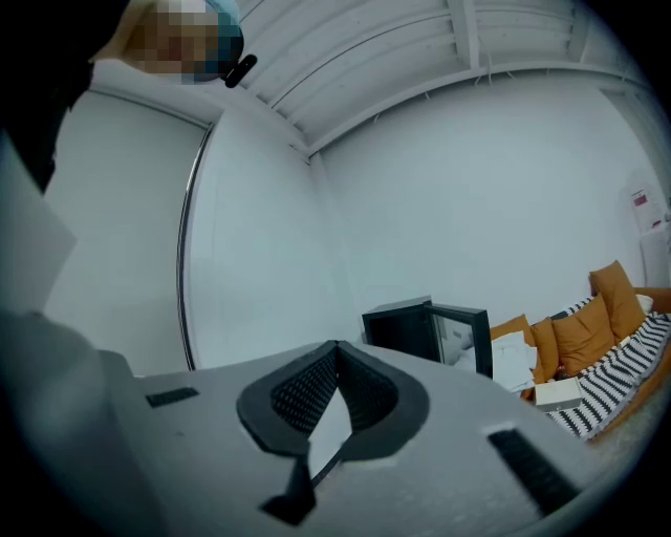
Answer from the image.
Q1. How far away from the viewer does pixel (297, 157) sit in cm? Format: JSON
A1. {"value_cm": 150.4}

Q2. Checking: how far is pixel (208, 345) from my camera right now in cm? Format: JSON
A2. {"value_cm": 49.2}

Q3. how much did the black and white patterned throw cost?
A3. can't tell from the photo

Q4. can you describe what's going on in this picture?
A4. it's a wide fisheye view of a white-walled room with a beamed ceiling, with a dark gripper-like part over a pale surface in the foreground. on the right there's a seat with orange-brown cushions and a black and white patterned throw, near a dark box-shaped thing with its door open. a person with a blurred face is leaning in at the top left.

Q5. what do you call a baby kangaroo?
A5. a joey

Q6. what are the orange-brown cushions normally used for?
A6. leaning on or sitting comfortably

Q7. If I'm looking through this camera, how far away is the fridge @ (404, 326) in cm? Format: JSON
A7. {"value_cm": 82.7}

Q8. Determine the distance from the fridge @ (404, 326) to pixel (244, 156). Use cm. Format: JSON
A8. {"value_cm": 153.1}

